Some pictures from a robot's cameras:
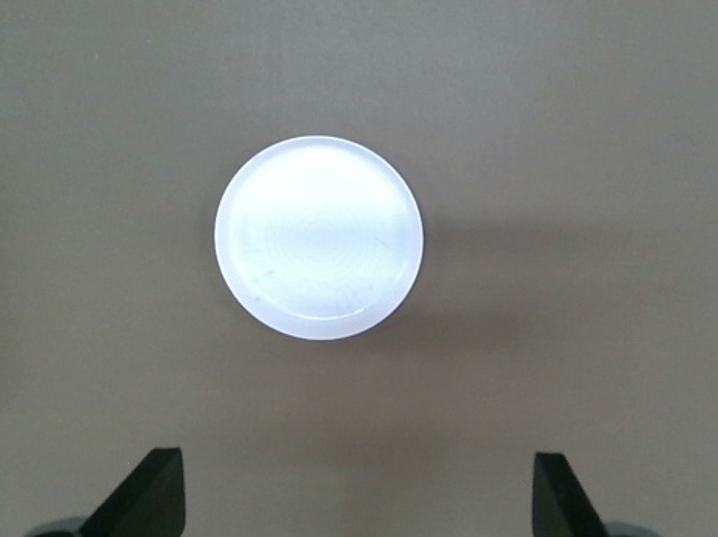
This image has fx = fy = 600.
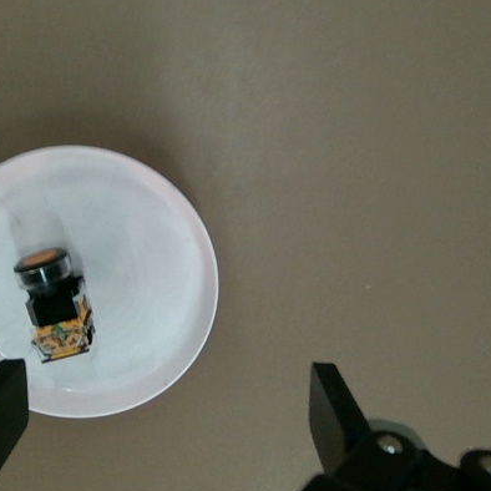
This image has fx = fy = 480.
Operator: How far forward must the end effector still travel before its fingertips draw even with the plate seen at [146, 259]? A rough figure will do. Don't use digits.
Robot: Sixteen centimetres.
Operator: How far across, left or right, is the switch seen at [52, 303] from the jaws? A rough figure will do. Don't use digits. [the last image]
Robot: Eight centimetres left.
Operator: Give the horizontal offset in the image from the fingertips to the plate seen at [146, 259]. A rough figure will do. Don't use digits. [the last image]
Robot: Three centimetres left.
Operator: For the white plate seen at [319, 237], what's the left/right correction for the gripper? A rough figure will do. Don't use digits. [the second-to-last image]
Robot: Six centimetres left.
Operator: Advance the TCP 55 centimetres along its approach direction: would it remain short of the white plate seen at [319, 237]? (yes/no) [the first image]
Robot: No.
